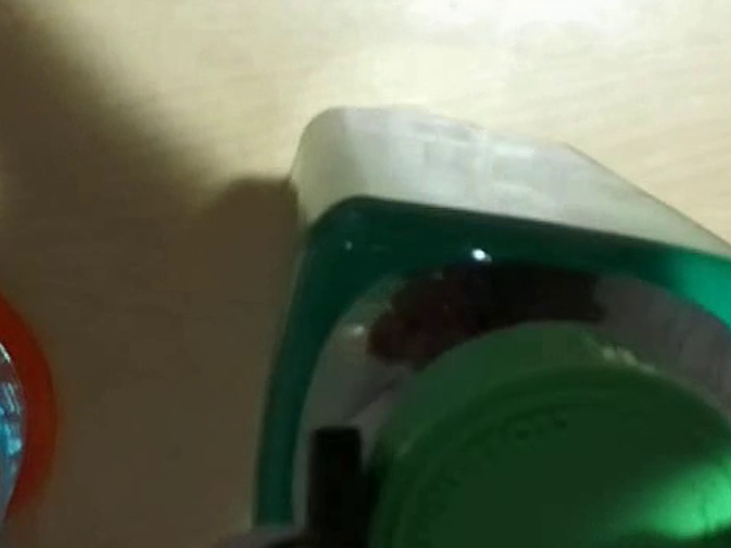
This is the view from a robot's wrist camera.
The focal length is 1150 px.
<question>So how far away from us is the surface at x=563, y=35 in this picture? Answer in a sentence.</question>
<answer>Measured from the camera, the surface at x=563, y=35 is 52.5 centimeters away.</answer>
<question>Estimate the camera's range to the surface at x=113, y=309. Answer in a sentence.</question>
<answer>The range from the camera to the surface at x=113, y=309 is 54.1 centimeters.</answer>
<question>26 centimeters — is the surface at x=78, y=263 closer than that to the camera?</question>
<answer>Nope.</answer>
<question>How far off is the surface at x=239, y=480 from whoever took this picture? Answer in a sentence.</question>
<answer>The depth of the surface at x=239, y=480 is 55.8 centimeters.</answer>
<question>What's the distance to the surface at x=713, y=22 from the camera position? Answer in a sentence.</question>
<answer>Looking through the camera, the surface at x=713, y=22 is about 52.6 centimeters away.</answer>
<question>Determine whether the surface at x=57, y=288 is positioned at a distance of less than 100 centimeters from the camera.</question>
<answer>Yep.</answer>
